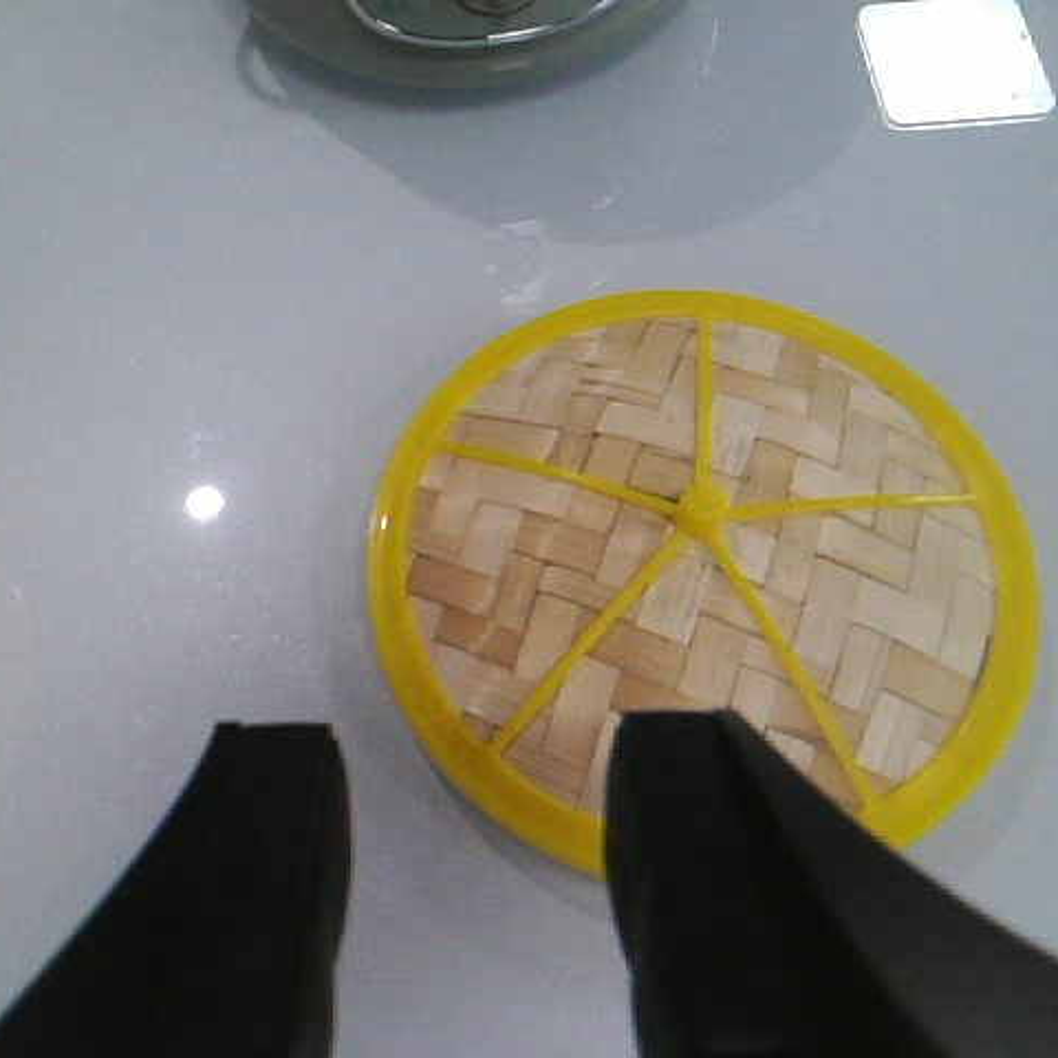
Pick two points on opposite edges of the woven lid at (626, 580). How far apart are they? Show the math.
Real size ≈ 21.8 cm
Edge pixels: (374, 604), (1028, 543)
Size in the image = sqrt((1028 - 374)^2 + (604 - 543)^2) = 657 px
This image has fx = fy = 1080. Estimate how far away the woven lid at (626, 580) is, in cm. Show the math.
Distance = focal length * real size / size in the image = 1080 * 21.8 / 657 = 35.8 cm
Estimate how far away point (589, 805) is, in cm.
32.6
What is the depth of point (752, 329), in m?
0.40
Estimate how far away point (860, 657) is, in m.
0.34
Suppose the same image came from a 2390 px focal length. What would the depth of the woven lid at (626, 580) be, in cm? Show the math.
Distance = focal length * real size / size in the image = 2390 * 21.8 / 657 = 79.3 cm
